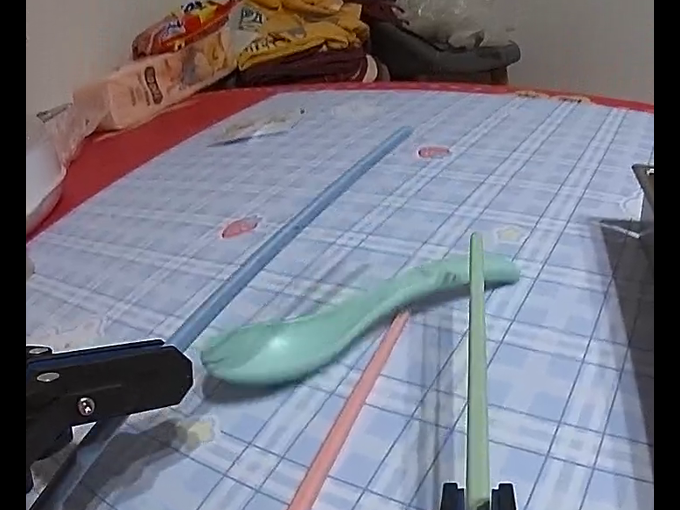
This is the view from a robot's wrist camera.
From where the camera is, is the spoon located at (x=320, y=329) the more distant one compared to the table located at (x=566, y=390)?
Yes.
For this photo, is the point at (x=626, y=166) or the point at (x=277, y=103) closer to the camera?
The point at (x=626, y=166).
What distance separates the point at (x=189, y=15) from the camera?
Around 32.1 in.
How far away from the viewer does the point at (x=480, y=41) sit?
Around 41.1 in.
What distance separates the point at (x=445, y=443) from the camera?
Around 6.9 in.
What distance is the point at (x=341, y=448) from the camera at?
Around 7.3 in.
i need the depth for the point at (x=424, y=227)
Around 12.4 in.
